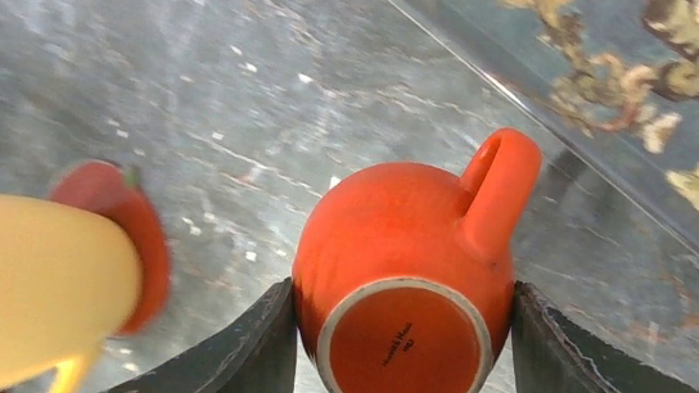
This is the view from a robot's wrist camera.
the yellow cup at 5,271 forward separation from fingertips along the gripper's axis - 0.030 m
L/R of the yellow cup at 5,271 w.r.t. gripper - left
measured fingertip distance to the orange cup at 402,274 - 0.035 m
